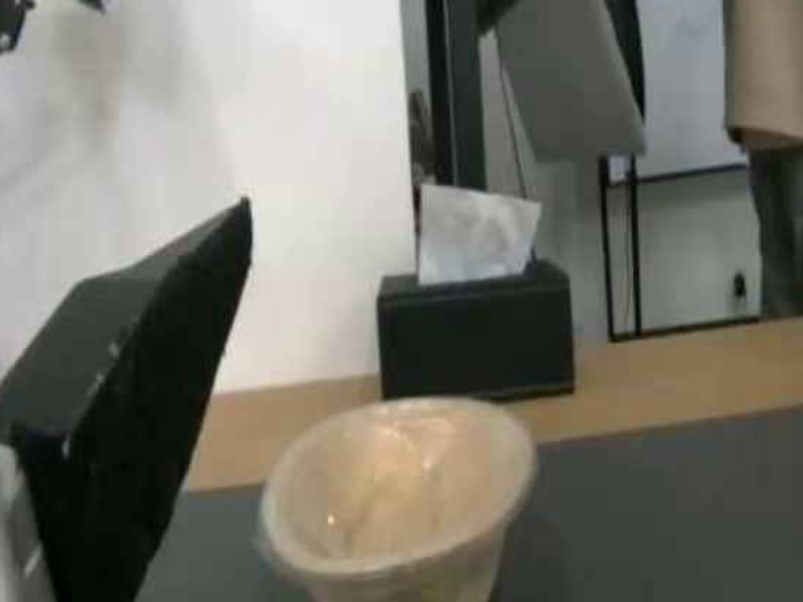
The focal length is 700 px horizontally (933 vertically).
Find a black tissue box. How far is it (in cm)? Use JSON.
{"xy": [490, 340], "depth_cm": 71.7}
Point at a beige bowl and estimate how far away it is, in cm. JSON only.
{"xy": [388, 509], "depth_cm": 45.5}
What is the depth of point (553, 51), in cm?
200.0
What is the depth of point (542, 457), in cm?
58.1
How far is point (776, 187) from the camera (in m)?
1.378
